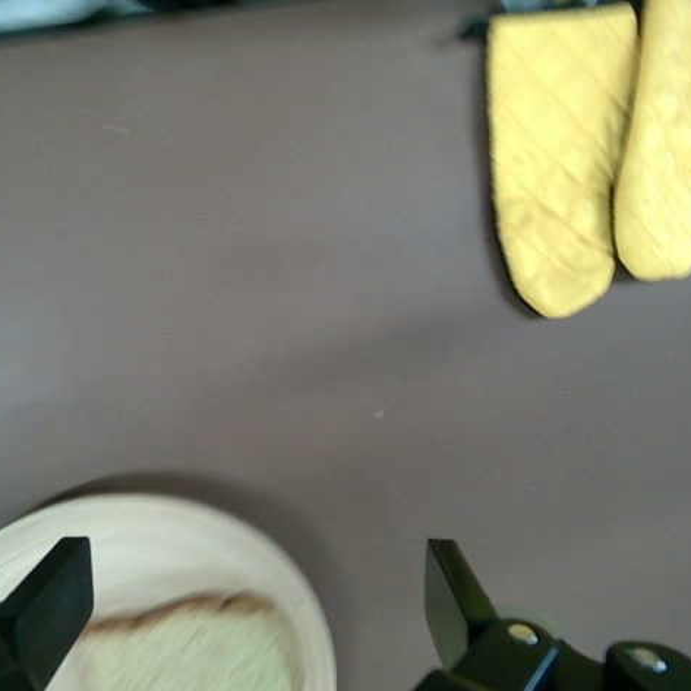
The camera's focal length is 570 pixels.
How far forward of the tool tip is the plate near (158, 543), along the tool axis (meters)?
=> Something like 0.217 m.
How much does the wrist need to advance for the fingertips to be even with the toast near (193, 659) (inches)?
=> It's 8.3 in.
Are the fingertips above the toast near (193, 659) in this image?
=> Yes.
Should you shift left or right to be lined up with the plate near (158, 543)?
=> For the plate near (158, 543), it's left.
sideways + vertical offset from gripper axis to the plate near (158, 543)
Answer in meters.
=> It's 0.083 m to the left and 0.085 m down.
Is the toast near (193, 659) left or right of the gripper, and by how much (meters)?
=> From here, 0.060 m to the left.
